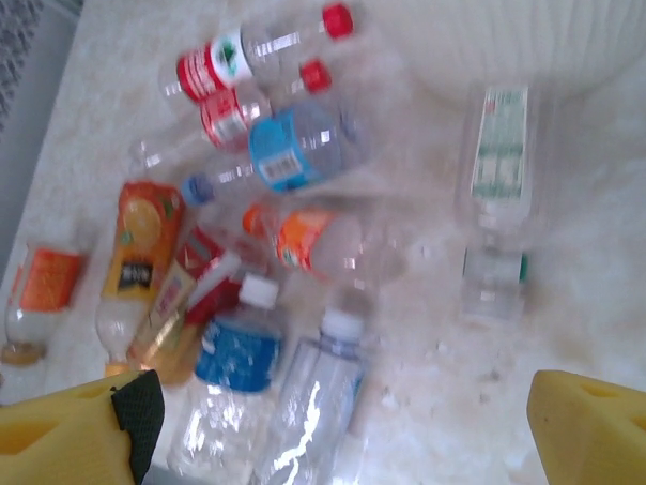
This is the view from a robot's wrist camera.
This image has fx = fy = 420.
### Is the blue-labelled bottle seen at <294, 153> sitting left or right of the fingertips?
left

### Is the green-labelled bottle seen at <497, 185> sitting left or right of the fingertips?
right

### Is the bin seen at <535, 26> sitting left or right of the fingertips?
right

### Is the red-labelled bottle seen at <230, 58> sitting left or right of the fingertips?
left

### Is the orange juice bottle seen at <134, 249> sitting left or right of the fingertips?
left

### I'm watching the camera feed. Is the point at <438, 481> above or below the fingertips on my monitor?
below

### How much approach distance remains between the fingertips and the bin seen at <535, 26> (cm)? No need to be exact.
19cm

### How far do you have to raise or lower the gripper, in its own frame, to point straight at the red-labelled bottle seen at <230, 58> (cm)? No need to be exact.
up: 5cm

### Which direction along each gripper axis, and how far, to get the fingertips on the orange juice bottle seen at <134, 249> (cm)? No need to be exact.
left: 21cm, down: 13cm, forward: 30cm

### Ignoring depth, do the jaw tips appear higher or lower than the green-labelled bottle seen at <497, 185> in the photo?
lower

